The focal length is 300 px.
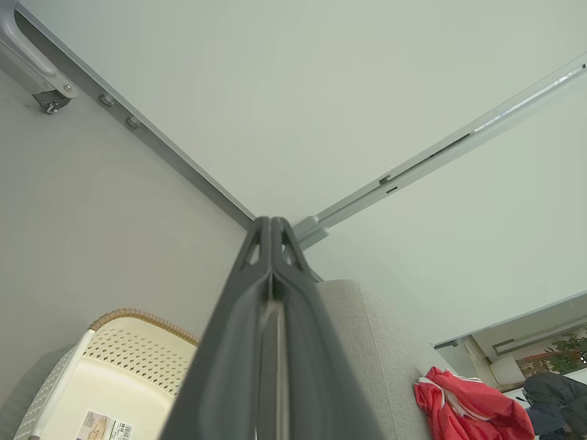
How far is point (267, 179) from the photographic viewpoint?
906 millimetres

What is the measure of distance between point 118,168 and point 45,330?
0.410 metres

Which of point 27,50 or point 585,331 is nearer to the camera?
point 27,50

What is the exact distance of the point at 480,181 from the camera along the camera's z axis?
0.943m

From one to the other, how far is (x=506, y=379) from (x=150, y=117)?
17.746 ft

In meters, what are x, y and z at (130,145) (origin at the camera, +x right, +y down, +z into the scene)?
(-0.444, -0.206, 0.774)

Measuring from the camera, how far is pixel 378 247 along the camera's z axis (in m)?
1.104

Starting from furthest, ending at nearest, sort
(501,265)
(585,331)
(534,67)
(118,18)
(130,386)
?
(585,331)
(501,265)
(534,67)
(118,18)
(130,386)

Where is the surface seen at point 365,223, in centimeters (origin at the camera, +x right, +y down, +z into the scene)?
(24.1, 1.2, 103.2)

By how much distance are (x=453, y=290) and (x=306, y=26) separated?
112.3cm

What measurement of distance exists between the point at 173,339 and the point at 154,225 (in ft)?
1.150

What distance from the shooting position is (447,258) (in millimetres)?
1146

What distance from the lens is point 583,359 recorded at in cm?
390.7

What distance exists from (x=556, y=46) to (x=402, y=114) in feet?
1.191

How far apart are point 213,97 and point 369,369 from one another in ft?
2.297

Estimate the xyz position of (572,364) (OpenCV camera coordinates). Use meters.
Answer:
(3.515, 1.828, 3.958)

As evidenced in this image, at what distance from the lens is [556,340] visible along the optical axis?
4.212 metres

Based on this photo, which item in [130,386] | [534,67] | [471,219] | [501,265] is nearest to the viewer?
[130,386]

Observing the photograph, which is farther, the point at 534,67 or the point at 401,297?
the point at 401,297

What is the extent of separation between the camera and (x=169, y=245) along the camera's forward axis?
0.725m

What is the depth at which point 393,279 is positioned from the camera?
47.88 inches

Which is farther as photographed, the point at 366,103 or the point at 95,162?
the point at 366,103

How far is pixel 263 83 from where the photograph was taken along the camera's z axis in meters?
0.725
